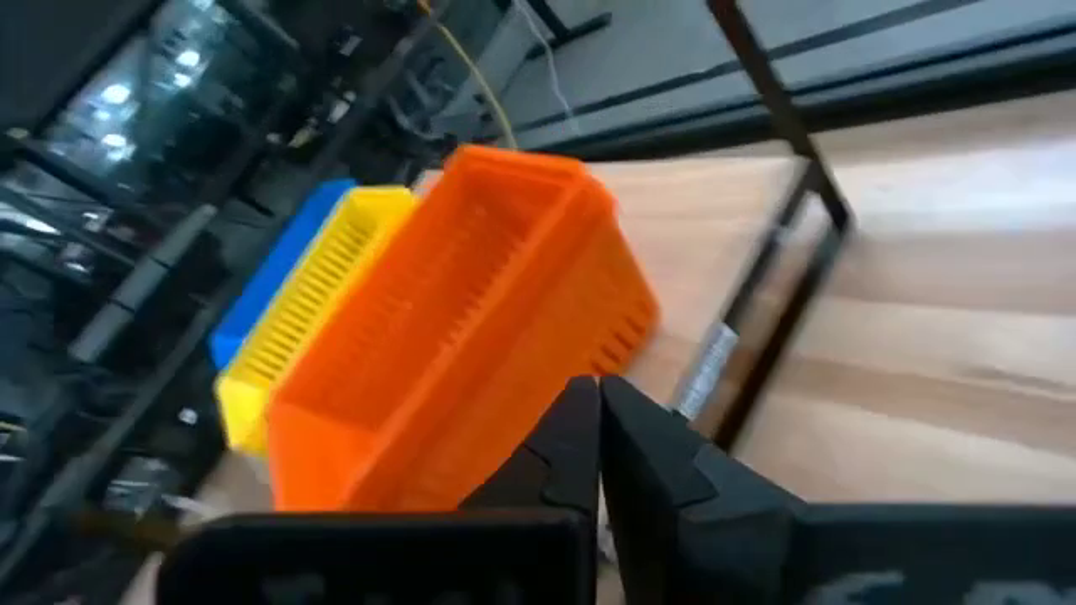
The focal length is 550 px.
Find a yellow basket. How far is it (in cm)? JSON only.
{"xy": [372, 210], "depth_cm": 38.7}
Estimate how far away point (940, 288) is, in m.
0.198
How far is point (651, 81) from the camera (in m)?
2.265
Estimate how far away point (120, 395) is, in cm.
58.1
